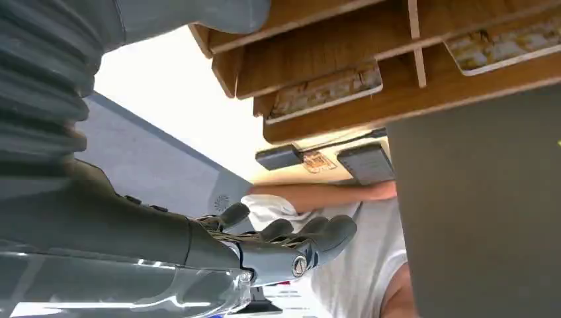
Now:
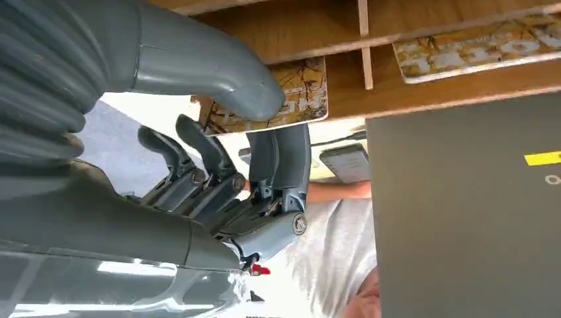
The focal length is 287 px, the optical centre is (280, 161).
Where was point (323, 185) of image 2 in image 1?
[340, 187]
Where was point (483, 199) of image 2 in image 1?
[519, 188]
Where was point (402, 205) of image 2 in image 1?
[430, 198]
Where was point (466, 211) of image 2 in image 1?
[501, 201]
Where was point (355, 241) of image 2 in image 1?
[377, 245]
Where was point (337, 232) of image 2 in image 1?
[358, 236]
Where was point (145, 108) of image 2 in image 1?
[163, 114]
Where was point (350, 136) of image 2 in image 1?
[368, 134]
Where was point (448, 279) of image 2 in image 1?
[488, 273]
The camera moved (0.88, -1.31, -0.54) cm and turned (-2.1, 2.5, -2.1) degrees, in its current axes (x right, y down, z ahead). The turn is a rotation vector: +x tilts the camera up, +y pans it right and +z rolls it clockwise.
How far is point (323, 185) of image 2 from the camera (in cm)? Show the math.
In image 1: (340, 187)
Lens distortion: small
With the camera's turn undone = (340, 187) rotated by (2.1, -2.5, 2.1) degrees = (326, 178)
Shift in y = 178 - 185 = -7 px, too small to triangulate
Depth: about 64.3 cm
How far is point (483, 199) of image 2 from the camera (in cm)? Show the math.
In image 1: (519, 188)
Lens distortion: small
With the camera's turn undone = (519, 188) rotated by (2.1, -2.5, 2.1) degrees = (497, 185)
Shift in x = 497 - 483 = 14 px
Pixels from centre = 497 - 280 = 217 px
Depth = (focal length * move right - pixels from centre * move ahead) / shift = (287 * 0.88 - 217 * (-0.54)) / 14 = (252.56 - (-117.18)) / 14 = 369.74 / 14 = 26.4 cm
